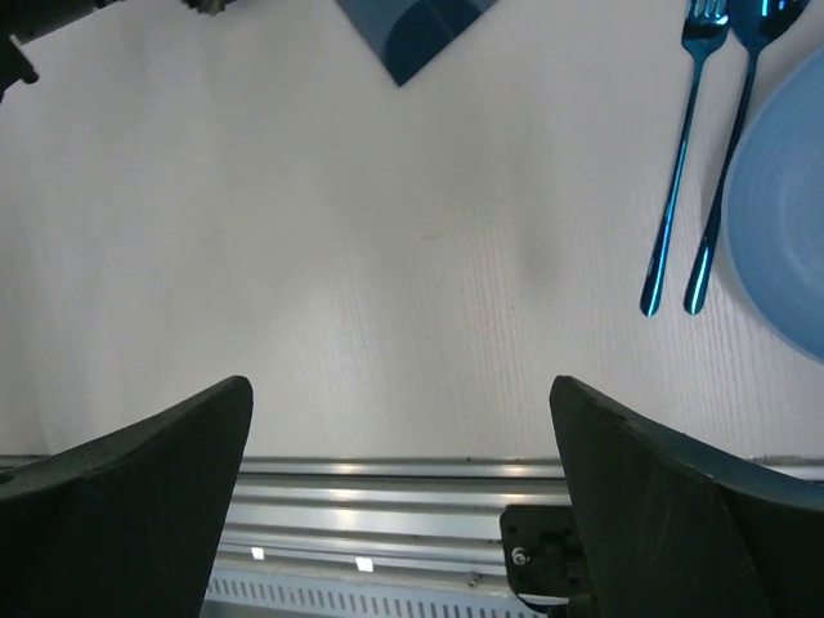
1. Are the robot's fingers to the right of the light blue plate near (774, 193)? Write 1 for yes and 0 for no.
0
2. gripper left of the spoon near (760, 22)? Write 1 for yes and 0 for no.
1
